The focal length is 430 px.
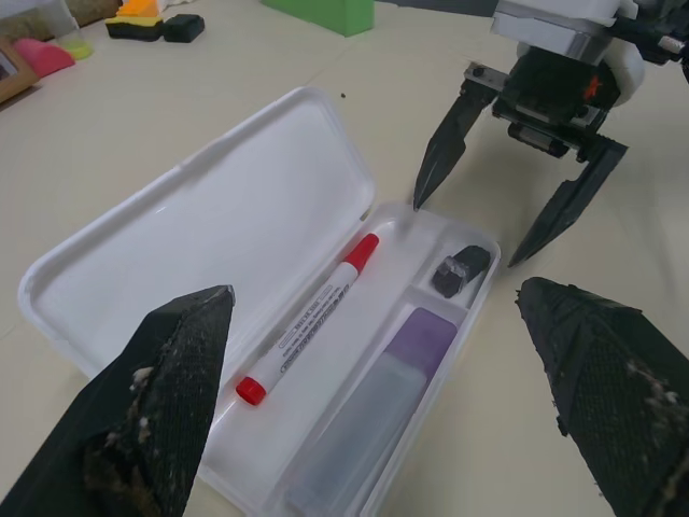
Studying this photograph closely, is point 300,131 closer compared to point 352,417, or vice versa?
point 352,417

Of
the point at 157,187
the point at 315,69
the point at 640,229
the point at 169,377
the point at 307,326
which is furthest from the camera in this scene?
the point at 315,69

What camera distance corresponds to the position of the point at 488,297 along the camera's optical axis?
255 mm

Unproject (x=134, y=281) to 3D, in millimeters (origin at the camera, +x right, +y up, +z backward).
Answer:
(-90, -8, -181)

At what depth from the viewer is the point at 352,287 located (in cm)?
25.5

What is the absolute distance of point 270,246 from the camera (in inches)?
9.20

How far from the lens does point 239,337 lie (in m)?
0.217

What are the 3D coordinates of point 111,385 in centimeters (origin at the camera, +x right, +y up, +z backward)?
(-3.4, -1.8, -6.2)

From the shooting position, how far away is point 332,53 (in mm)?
518

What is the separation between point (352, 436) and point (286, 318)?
7.0 centimetres

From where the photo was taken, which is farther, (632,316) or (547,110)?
(547,110)

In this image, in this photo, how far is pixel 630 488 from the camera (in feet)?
0.212

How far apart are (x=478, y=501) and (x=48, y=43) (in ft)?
2.152

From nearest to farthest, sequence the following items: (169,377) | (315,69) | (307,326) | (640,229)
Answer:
(169,377), (307,326), (640,229), (315,69)

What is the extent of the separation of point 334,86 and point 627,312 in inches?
16.90

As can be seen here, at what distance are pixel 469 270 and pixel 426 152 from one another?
0.083 meters

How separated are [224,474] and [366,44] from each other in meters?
0.508

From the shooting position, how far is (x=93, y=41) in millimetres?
585

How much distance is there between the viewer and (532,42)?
173 mm

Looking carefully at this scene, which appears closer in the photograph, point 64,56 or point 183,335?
point 183,335

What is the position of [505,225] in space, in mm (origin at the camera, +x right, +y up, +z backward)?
(109, 25, -293)

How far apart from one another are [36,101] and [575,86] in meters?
0.525

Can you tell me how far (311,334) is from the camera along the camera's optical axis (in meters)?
0.229
